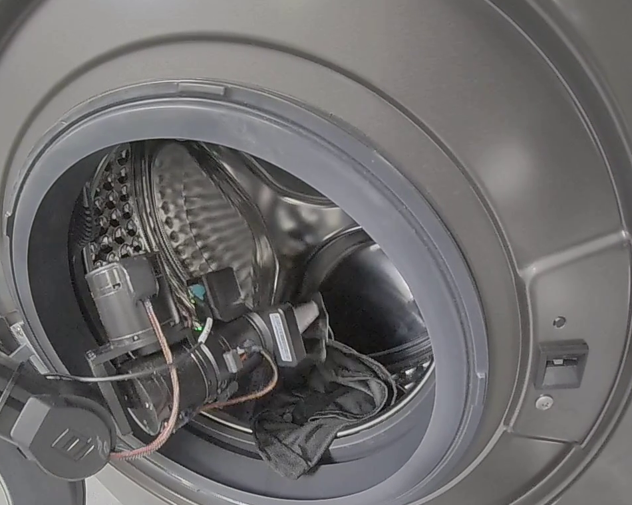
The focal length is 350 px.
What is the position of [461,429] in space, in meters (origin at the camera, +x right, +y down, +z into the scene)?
(0.077, 0.083, 0.158)

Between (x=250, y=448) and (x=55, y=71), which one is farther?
(x=250, y=448)

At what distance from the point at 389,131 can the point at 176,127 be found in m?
0.08

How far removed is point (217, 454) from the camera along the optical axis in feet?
0.95

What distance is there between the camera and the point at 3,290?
0.706ft

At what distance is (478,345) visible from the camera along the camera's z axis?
0.455 ft

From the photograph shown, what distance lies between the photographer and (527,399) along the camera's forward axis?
5.70 inches

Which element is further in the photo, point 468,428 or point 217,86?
point 468,428

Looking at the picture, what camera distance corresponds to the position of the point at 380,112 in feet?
0.39

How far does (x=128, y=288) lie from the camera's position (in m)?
0.18

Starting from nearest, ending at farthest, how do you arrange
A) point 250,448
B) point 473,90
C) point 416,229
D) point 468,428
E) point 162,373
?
1. point 473,90
2. point 416,229
3. point 468,428
4. point 162,373
5. point 250,448

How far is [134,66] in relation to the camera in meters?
0.12

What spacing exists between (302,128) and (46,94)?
12.8 cm

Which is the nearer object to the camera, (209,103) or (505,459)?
(209,103)

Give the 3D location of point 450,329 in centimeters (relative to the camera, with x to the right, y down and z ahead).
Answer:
(5.6, 2.9, 14.0)

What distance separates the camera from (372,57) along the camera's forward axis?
11.0 centimetres

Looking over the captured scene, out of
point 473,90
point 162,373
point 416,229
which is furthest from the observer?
point 162,373

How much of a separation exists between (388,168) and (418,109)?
2.2 centimetres

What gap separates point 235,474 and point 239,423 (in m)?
0.06

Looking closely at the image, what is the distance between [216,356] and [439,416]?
0.14 metres

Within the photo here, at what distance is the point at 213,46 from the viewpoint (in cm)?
11.8

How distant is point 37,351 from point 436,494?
0.34 meters

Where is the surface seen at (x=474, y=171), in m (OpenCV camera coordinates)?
(0.053, -0.029, 0.119)
